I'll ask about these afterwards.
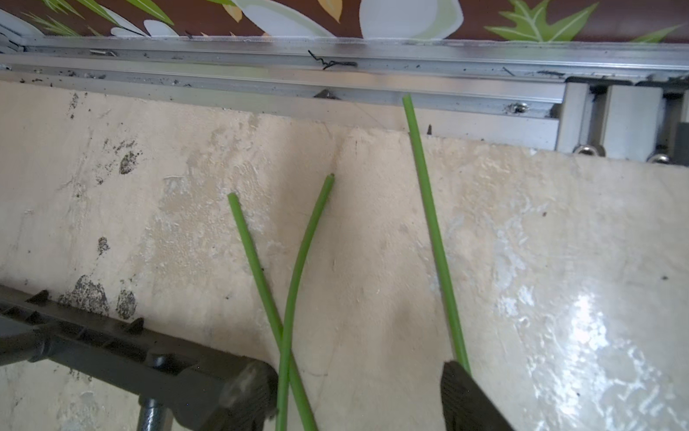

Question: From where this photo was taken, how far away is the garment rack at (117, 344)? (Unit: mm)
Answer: 177 mm

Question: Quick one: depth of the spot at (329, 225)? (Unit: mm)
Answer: 164 mm

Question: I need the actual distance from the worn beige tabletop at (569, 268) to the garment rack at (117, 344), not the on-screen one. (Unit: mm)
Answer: 242 mm

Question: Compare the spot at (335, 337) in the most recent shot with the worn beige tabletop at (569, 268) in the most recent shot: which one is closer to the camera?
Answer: The worn beige tabletop at (569, 268) in the most recent shot

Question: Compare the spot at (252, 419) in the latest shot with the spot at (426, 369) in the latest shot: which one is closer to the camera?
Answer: The spot at (252, 419) in the latest shot

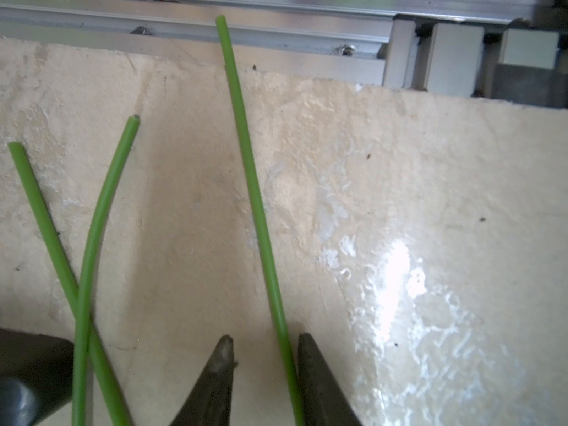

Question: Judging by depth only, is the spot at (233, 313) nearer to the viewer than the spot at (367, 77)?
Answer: Yes

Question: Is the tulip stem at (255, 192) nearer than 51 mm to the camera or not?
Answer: No

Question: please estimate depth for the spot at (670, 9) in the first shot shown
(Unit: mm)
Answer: 138 mm

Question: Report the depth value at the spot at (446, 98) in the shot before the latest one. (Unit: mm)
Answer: 173 mm

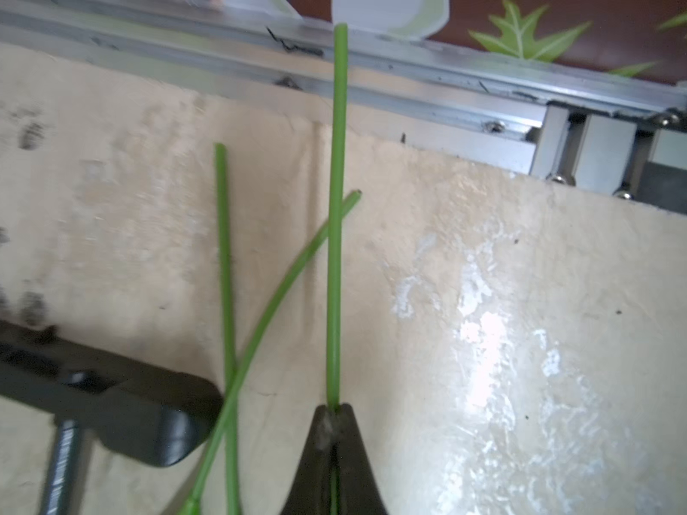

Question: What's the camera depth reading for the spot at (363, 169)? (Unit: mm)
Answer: 140 mm

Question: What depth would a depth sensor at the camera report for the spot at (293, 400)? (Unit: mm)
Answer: 138 mm

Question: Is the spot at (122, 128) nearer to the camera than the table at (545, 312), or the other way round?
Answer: The table at (545, 312)

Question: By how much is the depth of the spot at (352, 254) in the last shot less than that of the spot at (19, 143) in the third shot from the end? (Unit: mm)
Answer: 140 mm

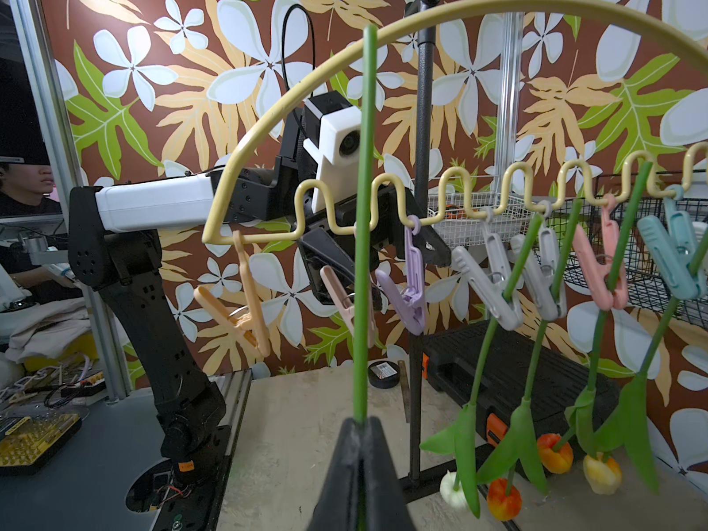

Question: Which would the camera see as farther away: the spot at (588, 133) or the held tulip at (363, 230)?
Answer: The spot at (588, 133)

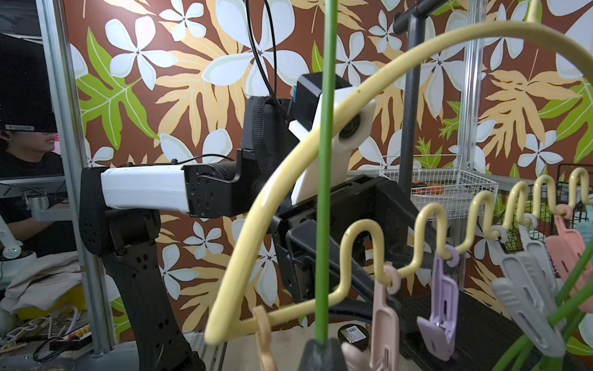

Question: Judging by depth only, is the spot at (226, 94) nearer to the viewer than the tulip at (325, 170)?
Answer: No

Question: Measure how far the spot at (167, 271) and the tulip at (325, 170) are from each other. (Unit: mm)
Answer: 763 mm

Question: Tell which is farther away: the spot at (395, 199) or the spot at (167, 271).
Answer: The spot at (167, 271)

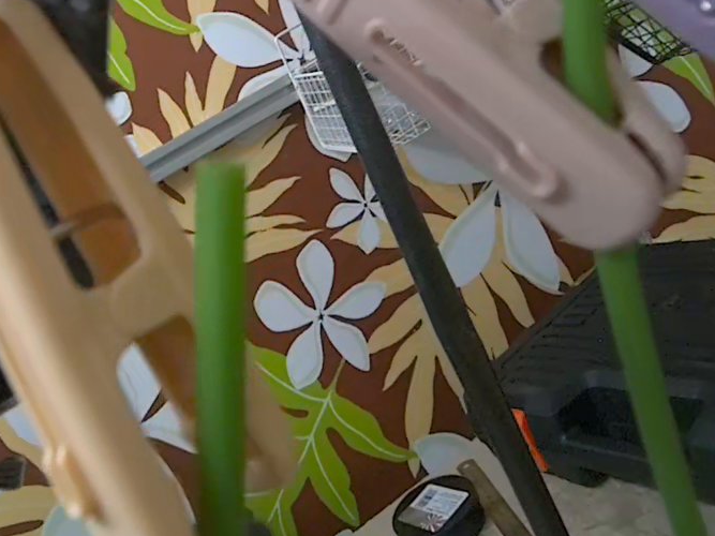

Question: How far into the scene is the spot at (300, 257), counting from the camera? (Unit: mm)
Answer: 803 mm

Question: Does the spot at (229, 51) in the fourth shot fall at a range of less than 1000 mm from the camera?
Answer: Yes

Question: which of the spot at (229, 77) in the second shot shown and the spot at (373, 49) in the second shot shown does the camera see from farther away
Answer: The spot at (373, 49) in the second shot shown

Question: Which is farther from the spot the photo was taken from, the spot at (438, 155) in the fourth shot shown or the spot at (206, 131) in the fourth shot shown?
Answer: The spot at (438, 155) in the fourth shot shown

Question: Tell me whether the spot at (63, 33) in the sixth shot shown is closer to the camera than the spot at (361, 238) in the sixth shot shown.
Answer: Yes

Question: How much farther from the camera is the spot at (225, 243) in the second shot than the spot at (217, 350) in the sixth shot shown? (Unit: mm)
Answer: 31 mm

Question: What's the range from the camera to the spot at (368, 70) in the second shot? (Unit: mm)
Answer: 122 mm

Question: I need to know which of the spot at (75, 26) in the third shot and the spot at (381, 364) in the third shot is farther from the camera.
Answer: The spot at (75, 26) in the third shot

